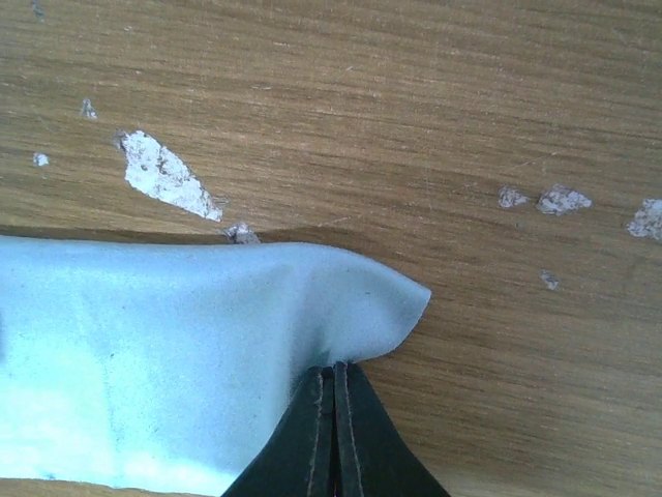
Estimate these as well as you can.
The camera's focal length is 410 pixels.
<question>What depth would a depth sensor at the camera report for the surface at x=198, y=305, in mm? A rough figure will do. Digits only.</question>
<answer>92</answer>
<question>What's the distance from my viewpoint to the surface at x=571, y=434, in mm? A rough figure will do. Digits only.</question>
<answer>91</answer>
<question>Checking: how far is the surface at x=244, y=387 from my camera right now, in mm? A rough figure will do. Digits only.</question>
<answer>97</answer>
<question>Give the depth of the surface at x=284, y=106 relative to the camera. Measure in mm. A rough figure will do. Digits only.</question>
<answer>88</answer>
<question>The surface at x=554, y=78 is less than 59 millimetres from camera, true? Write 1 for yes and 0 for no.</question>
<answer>0</answer>
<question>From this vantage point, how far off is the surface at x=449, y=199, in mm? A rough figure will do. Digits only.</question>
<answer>87</answer>
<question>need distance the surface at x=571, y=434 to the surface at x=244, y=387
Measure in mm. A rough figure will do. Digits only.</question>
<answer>76</answer>
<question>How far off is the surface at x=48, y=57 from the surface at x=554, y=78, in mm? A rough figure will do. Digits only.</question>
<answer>112</answer>
